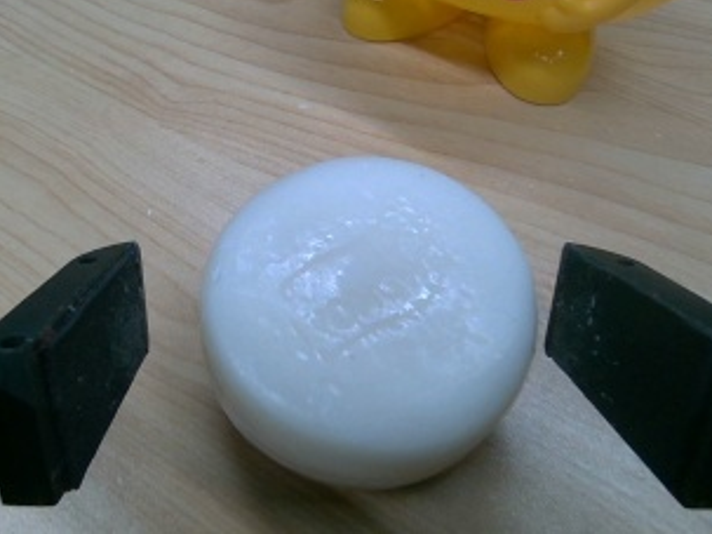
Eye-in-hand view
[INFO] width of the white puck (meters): 0.060
